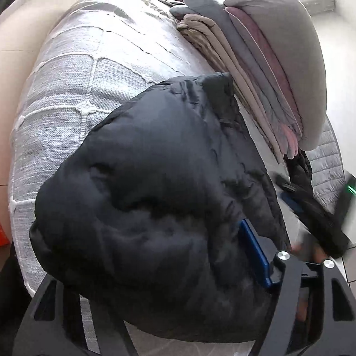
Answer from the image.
measured depth of pixel [291, 169] - 1226 millimetres.
the pale cushion seen at [301, 55] farther than the grey quilted bed cover seen at [85, 91] by - 241 millimetres.
pixel [103, 222] depth estimate - 67 millimetres.
sensor-to-pixel [266, 149] distance - 738 millimetres.
camera-to-pixel [122, 297] distance - 62 millimetres.
depth at pixel [205, 36] - 439 millimetres.
